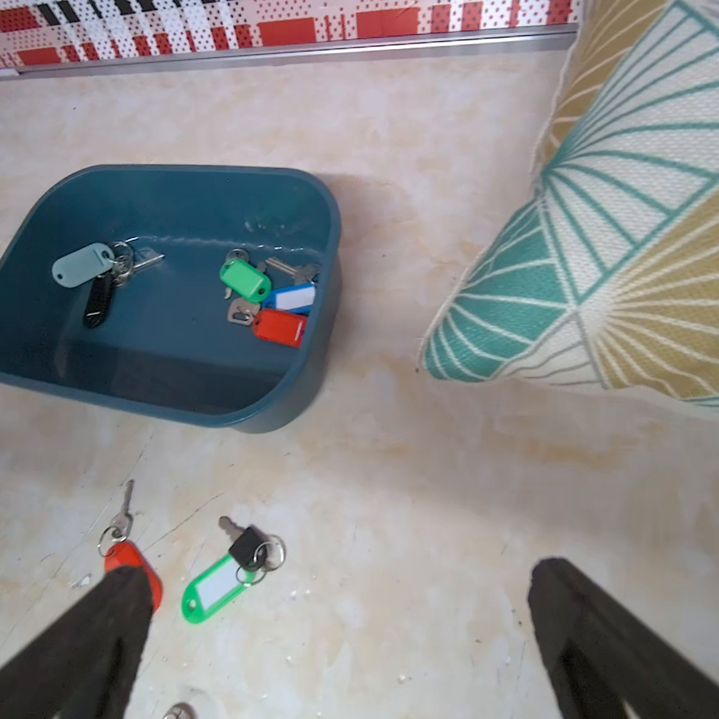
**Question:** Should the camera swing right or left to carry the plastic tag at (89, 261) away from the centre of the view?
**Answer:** right

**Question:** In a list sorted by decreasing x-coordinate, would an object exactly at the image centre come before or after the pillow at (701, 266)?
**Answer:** after

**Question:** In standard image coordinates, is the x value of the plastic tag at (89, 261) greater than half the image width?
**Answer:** no

